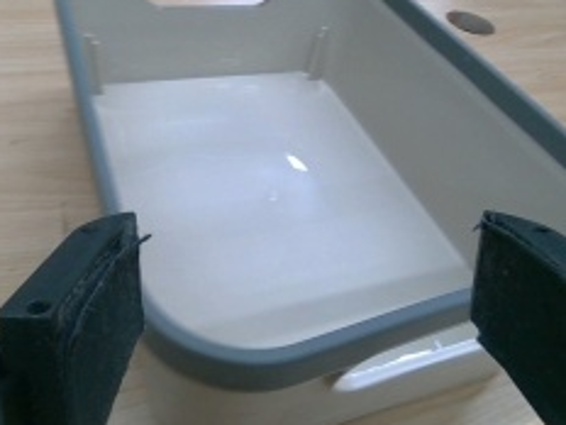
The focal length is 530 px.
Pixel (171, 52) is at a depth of 13.6 in.
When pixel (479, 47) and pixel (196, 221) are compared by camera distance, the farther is pixel (479, 47).
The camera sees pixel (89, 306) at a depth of 2.9 in.
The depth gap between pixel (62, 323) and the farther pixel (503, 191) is 7.7 in.
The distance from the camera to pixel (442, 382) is 8.6 in.
